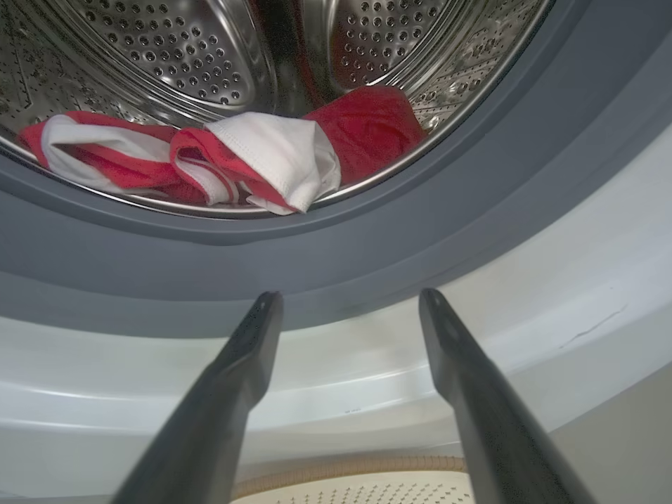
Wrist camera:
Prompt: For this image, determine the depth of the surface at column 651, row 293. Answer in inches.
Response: 6.0 in.

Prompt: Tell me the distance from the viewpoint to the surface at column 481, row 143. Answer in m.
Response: 0.142 m.

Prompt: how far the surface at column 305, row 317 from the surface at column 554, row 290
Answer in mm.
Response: 127 mm.

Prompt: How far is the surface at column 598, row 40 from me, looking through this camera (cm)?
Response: 9.8 cm.

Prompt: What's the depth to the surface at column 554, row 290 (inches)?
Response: 6.7 in.

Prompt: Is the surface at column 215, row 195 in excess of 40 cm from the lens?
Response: No.

